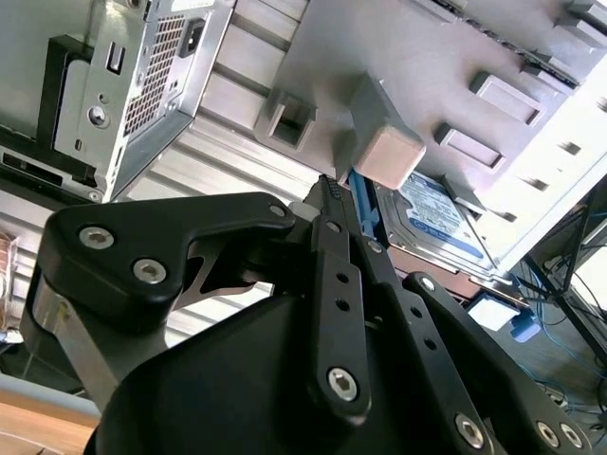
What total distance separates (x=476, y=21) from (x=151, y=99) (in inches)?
9.00

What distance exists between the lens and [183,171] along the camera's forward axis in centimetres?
35.5

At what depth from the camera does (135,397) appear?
0.179 feet

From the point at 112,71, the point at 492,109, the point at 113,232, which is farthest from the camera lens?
the point at 492,109

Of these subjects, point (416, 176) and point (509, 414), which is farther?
point (416, 176)

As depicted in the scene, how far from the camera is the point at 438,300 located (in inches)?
4.31

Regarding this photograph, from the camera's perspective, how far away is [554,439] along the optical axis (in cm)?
7.5

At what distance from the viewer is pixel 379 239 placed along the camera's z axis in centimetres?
21.2

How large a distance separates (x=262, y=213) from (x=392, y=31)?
238 mm

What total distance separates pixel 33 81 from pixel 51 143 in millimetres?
28

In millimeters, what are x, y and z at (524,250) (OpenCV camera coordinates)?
(230, 26, 387)

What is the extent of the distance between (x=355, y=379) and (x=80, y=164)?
0.163 m

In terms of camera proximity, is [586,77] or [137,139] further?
[586,77]

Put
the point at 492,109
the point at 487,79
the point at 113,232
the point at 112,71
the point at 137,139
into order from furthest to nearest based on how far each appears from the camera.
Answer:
1. the point at 492,109
2. the point at 487,79
3. the point at 137,139
4. the point at 112,71
5. the point at 113,232

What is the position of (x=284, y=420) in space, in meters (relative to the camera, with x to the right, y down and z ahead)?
(-0.003, 0.032, 0.061)

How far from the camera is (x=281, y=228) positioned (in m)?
0.110

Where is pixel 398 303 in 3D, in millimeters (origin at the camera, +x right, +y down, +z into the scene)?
(24, 20, 94)

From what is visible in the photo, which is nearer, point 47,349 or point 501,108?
point 47,349

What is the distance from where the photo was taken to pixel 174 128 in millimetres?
285

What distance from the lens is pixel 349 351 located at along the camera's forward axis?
2.78 inches

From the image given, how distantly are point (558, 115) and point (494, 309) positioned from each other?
198 mm

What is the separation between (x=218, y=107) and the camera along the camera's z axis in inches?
12.66

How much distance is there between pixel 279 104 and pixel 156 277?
0.228 meters
